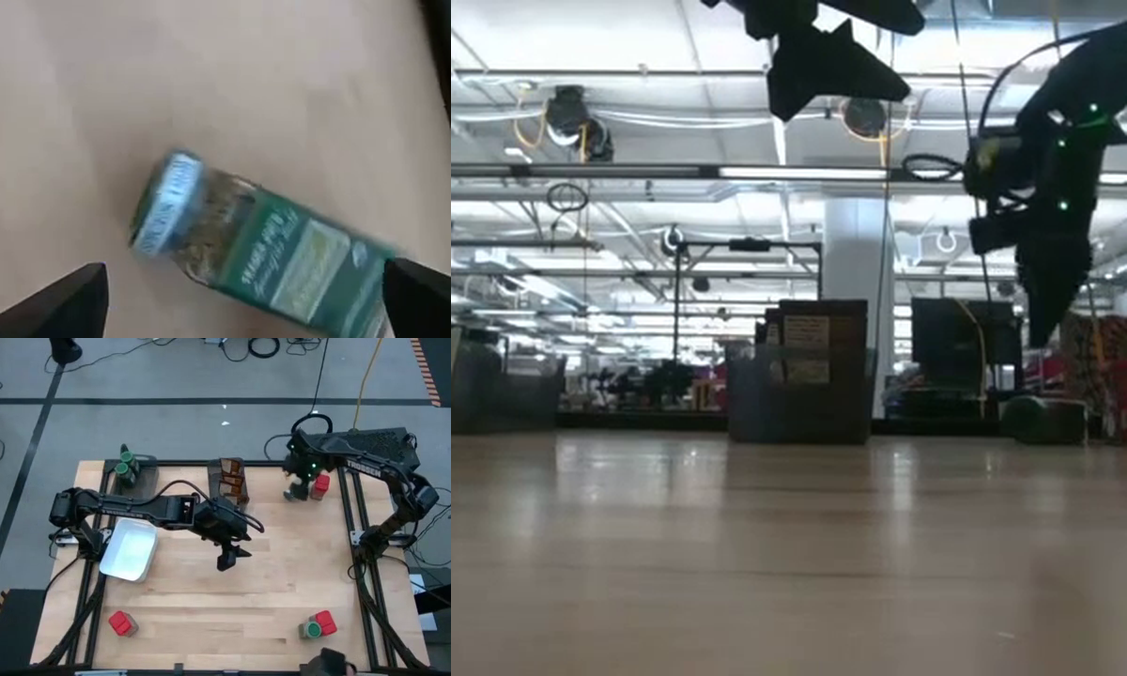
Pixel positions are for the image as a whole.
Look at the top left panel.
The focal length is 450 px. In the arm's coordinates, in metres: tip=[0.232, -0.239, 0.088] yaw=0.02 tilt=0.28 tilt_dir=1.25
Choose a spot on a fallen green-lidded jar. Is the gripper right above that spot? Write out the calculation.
Fallen green-lidded jar: at (259, 248)
Going straight down, the gripper lands at: (212, 242)
Error right in the picture ≈ 0.017 m
Error up in the picture ≈ -0.002 m
Picture right, in the arm's axes = (cos(yaw), sin(yaw)) = (cos(0.02), sin(0.02)) = (1.000, 0.020)
Picture up, in the arm's axes = (-sin(yaw), cos(yaw)) = (-0.020, 1.000)
Move = error right × picture right + error up × picture up = 0.017 × (1.000, 0.020) + (-0.002) × (-0.020, 1.000) = (0.017, -0.002) m
Target = tip + move = (0.232, -0.239) + (0.017, -0.002) = (0.249, -0.241) m
Distance to move = √(0.017² + (-0.002)²) = 0.017 m
Lined up (within 0.02 m)? 0.017 < 0.02, so yes
